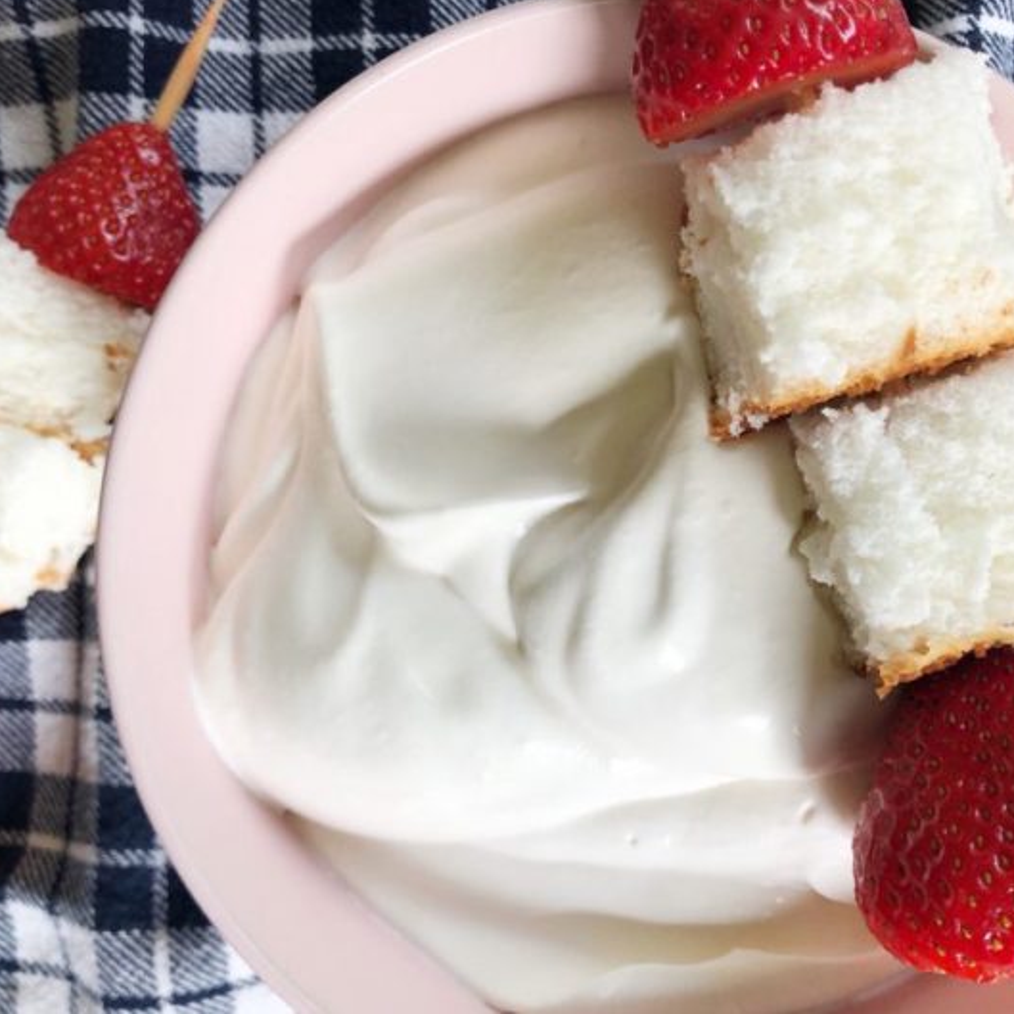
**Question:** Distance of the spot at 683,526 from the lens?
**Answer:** About 26.5 centimeters.

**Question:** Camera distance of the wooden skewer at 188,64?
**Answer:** That's 29.8 centimeters.

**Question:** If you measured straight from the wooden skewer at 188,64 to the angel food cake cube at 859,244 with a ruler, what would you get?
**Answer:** Looks like 9.4 centimeters.

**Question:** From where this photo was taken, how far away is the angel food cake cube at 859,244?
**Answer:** It's about 25.9 centimeters away.

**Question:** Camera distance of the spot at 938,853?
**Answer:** It's 25.3 centimeters away.

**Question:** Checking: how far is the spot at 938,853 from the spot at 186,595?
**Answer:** Looks like 9.5 centimeters.

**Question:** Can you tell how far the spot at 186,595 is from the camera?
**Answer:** Roughly 28.3 centimeters from the viewpoint.

